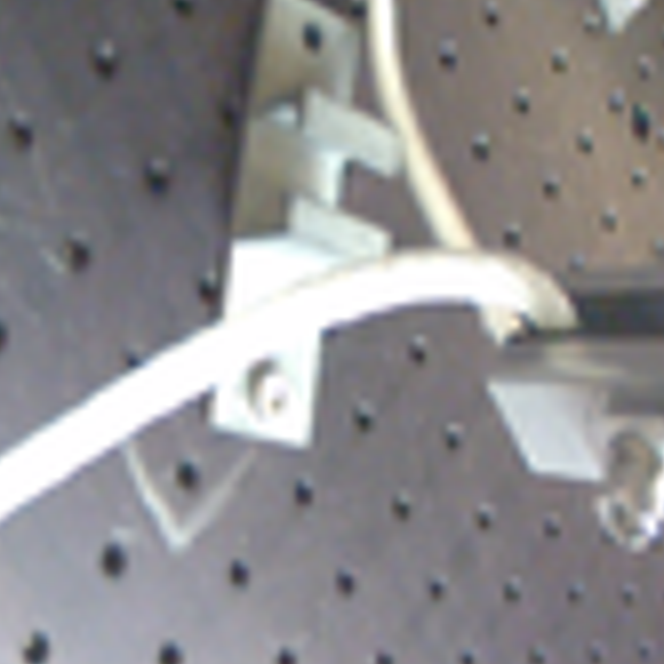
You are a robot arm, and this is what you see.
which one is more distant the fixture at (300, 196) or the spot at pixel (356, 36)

The spot at pixel (356, 36).

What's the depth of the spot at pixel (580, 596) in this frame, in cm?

Roughly 29.3 cm.

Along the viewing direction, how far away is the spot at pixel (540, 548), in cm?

Roughly 27.9 cm.

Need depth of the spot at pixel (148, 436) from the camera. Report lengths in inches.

Roughly 7.8 in.

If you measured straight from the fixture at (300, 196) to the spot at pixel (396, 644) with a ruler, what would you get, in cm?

Roughly 11.0 cm.

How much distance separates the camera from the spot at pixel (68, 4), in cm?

Roughly 18.5 cm.

